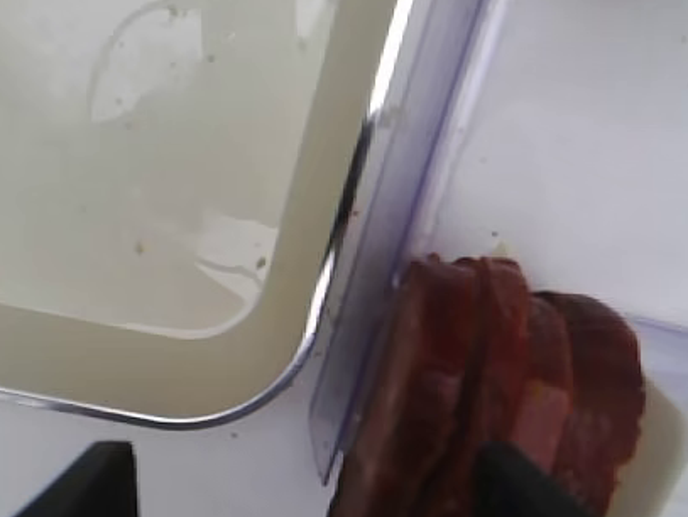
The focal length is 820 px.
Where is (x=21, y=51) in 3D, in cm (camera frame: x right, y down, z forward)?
(-6.8, -4.3, 17.3)

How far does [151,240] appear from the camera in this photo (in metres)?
0.19

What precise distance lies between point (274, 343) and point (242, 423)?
3.3cm

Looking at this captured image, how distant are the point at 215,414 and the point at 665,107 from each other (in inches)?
4.81

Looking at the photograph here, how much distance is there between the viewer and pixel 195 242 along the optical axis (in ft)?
0.62

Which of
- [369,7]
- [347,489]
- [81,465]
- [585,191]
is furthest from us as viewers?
[585,191]

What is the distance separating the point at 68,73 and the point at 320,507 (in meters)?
0.13

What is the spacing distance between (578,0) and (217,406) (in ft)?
0.39

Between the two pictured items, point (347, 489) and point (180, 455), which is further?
point (180, 455)

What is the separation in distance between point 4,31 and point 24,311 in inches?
2.49

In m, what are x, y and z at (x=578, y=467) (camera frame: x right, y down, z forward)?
(0.044, 0.039, 0.156)

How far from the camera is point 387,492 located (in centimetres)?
13.8

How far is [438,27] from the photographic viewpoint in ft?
0.59

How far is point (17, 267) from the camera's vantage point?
18.8 centimetres

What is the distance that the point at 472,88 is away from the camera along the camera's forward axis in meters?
0.19

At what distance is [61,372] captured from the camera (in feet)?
0.59

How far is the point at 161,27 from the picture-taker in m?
0.17

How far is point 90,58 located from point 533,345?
0.355ft

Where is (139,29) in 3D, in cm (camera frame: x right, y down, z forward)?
(-4.3, -4.8, 17.3)

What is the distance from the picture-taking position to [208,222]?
0.19 metres

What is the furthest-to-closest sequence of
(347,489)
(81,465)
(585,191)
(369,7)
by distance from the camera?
(585,191)
(369,7)
(347,489)
(81,465)

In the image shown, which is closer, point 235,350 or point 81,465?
point 81,465
